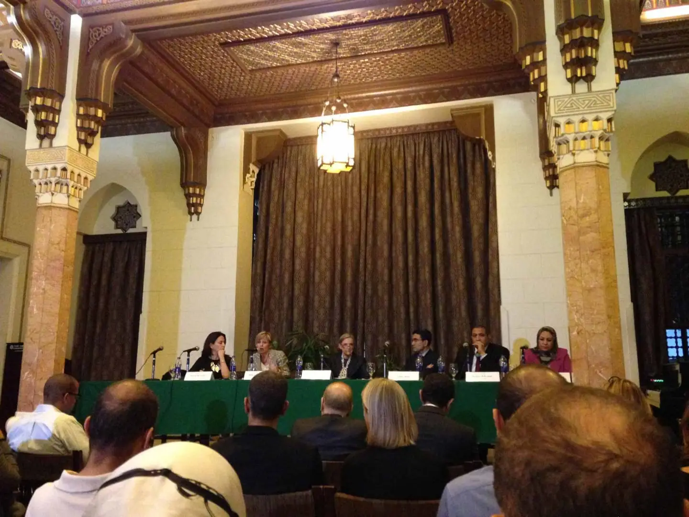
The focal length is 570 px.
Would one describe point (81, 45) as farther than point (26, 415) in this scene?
Yes

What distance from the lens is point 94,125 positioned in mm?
6293

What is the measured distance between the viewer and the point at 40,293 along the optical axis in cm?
583

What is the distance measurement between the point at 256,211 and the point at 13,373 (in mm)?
4183

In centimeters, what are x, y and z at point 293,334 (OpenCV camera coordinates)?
(-68, 101, 760)

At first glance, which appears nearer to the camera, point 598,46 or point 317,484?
point 317,484

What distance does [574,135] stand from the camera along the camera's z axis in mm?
4871

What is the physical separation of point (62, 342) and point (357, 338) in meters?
3.74

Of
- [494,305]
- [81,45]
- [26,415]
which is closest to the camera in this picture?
[26,415]

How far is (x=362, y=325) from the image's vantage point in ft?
26.2

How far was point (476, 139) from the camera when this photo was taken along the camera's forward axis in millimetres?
7875

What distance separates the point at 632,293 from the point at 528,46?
151 inches

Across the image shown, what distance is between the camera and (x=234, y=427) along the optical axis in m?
5.10

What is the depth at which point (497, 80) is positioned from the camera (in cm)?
749

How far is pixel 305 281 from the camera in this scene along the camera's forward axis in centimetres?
835

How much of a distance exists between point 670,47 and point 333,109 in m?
4.17

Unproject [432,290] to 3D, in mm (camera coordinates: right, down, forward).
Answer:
(1232, 451, 7957)

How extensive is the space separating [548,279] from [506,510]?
667 centimetres

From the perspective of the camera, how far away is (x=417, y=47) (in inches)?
277

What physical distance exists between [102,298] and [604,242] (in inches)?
299

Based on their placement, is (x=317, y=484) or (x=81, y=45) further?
(x=81, y=45)

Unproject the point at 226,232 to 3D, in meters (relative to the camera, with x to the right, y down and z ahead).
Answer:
(-1.70, -0.37, 8.20)

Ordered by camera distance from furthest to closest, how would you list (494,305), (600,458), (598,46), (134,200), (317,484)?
(134,200), (494,305), (598,46), (317,484), (600,458)
